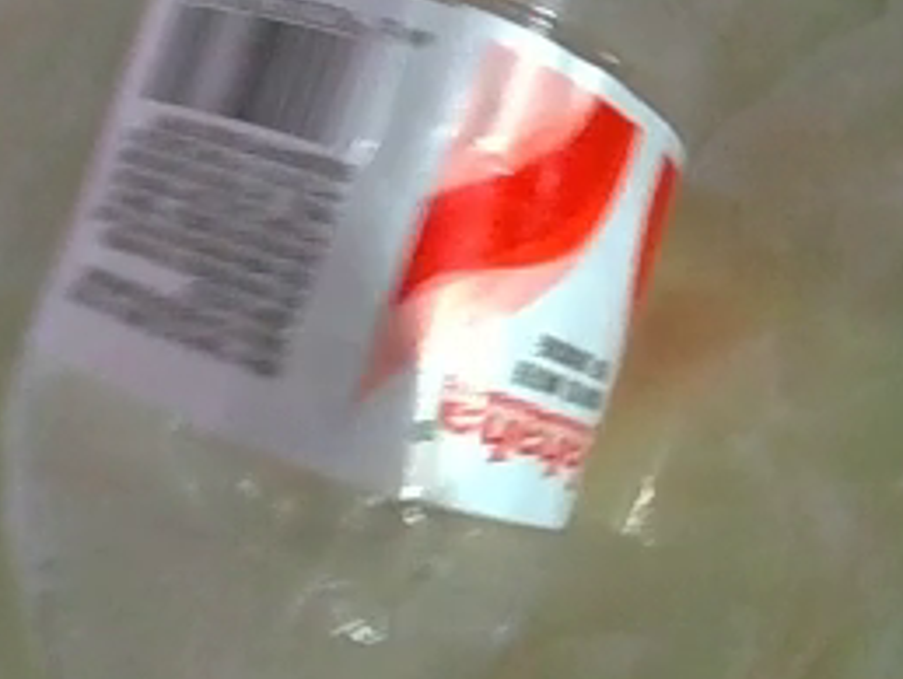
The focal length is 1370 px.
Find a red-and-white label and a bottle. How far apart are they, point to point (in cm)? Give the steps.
Red-and-white label: pixel (372, 215), depth: about 13.5 cm
Bottle: pixel (313, 390), depth: about 13.3 cm
Difference in the image plane: about 1.8 cm
Depth difference = 13.5 - 13.3 = 0.2 cm
Distance = sqrt(difference in the image plane^2 + depth difference^2) = sqrt(1.8^2 + 0.2^2) = 1.8 cm
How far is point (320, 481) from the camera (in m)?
0.13
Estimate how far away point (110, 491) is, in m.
0.14
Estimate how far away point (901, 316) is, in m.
0.17
